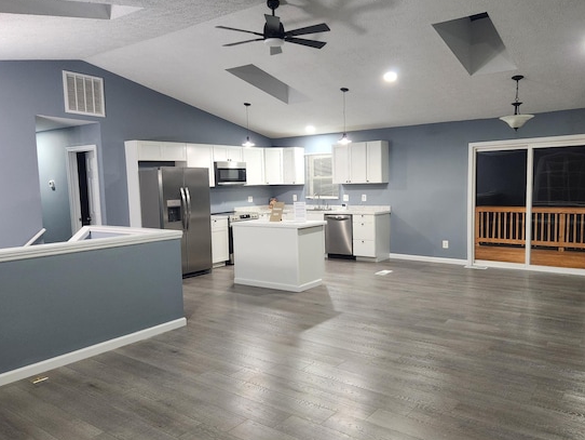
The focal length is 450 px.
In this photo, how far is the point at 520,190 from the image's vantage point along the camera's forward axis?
297 inches

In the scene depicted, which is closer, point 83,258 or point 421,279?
point 83,258

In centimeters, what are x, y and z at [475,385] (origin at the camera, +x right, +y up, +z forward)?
(122, -110, 293)

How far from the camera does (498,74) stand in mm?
5234

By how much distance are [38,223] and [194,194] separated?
2030 mm

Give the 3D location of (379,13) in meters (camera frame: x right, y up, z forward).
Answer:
(0.83, 1.96, 4.28)

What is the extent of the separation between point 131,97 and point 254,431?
567 centimetres

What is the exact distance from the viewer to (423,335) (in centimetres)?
393

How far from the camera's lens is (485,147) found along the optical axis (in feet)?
22.5

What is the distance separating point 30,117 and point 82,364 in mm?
3599

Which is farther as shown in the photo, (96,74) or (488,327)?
(96,74)

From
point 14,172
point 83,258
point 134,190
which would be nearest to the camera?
point 83,258

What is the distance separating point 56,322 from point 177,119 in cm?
468

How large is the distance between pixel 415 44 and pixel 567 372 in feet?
11.4

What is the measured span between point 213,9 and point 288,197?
17.9 ft

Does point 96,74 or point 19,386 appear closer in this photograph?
point 19,386

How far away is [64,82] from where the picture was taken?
236 inches

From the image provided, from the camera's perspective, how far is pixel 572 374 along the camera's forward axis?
3041 millimetres

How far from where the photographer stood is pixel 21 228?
5.68 meters

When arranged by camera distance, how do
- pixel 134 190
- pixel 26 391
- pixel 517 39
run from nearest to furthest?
pixel 26 391
pixel 517 39
pixel 134 190

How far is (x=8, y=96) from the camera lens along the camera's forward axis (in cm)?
552

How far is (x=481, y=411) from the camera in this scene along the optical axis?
259cm

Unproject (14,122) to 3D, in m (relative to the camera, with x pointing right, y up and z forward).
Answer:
(-3.32, 1.16, 5.58)
